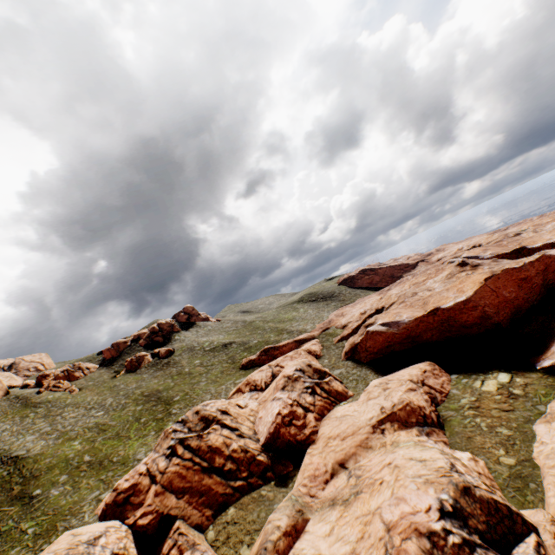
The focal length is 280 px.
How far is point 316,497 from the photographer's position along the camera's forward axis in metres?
25.9

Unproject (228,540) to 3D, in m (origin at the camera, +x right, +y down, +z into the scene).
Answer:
(-4.33, 23.24, 24.50)

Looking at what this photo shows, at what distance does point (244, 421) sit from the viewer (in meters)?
36.8

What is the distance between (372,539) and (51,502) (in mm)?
37751

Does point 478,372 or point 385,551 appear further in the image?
point 478,372

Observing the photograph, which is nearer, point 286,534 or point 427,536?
point 427,536

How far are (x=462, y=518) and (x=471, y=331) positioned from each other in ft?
117

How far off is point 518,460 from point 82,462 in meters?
51.7

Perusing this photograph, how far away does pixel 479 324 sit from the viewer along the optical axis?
44188 millimetres

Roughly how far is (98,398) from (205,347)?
81.4ft

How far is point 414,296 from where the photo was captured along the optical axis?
5512 centimetres

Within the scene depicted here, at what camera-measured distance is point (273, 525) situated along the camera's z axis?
889 inches

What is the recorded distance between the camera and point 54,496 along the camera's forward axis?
34062mm

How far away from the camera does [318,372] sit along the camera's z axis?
42.0 meters

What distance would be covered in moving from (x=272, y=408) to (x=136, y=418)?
28.6m

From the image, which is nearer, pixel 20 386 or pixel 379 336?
pixel 379 336

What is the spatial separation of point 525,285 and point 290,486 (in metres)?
46.7

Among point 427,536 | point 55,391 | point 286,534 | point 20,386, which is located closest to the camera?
point 427,536

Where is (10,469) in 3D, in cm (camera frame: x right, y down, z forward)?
(-3760, 2708, 3912)

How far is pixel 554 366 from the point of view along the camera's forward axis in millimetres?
32594

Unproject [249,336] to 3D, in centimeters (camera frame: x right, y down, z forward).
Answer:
(-754, 1589, 7425)

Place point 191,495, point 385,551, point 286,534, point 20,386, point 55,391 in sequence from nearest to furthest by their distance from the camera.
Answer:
point 385,551 < point 286,534 < point 191,495 < point 55,391 < point 20,386

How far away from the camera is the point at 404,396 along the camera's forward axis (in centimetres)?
3133
